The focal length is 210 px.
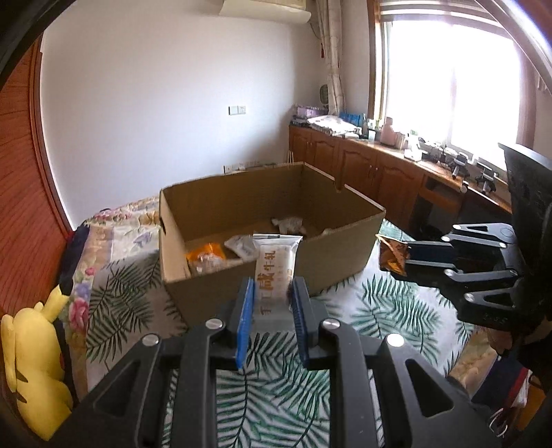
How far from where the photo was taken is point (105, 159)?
4.525 feet

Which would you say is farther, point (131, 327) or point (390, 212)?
point (390, 212)

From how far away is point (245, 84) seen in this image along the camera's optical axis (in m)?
1.691

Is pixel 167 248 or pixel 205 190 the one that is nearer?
pixel 167 248

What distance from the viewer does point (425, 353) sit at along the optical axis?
0.206m

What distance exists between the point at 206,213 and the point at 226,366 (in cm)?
36.7

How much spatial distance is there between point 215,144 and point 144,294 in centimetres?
189.4

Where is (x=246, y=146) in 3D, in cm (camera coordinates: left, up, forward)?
(29.1, 85.3, 207.5)

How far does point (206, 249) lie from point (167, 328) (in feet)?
0.532

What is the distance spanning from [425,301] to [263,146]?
7.111ft

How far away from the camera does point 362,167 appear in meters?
1.495

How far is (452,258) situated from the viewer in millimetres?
130

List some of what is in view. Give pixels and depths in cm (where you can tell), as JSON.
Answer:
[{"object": "bright curtained window", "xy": [448, 76]}, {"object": "bed", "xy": [386, 300], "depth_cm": 29.7}, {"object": "box", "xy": [342, 261], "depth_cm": 29.3}]

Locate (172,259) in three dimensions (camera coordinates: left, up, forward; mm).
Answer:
(129, -38, 244)

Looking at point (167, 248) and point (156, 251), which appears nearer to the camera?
point (167, 248)

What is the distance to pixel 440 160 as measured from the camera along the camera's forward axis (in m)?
1.132

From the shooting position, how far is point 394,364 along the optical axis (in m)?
0.053

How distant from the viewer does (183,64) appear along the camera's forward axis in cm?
130.8
